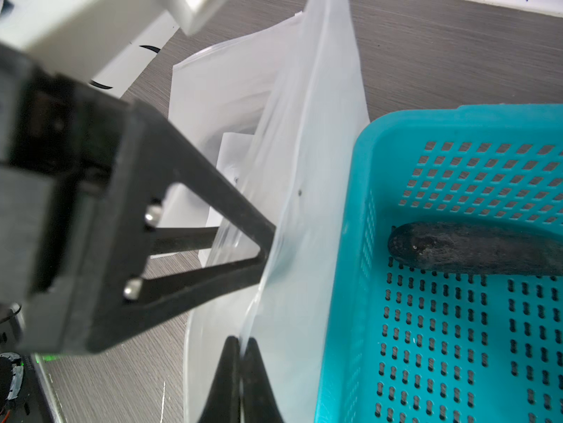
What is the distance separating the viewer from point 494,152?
184 millimetres

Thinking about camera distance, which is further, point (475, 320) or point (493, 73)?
point (493, 73)

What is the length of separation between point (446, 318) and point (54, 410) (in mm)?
451

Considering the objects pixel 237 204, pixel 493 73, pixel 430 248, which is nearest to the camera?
pixel 237 204

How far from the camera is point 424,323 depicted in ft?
0.756

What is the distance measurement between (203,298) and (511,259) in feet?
0.764

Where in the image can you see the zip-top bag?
(309, 183)

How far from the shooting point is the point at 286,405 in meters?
0.066

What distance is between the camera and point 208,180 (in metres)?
0.078

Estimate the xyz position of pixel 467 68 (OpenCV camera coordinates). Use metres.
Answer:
(0.213, -0.155, 0.308)

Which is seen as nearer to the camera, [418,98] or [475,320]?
[475,320]

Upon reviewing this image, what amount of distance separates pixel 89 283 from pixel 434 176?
0.241 meters

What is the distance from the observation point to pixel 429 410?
0.689 feet

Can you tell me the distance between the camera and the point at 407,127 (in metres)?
0.179

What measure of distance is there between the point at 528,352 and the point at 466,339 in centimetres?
4.1

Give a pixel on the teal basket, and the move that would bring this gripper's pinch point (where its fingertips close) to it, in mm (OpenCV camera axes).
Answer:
[400,121], offset (95, -111, 87)

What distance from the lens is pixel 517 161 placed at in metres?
0.191

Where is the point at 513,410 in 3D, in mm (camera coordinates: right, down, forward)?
(173, 140, 204)

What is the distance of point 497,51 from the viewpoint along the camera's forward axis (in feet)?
1.012
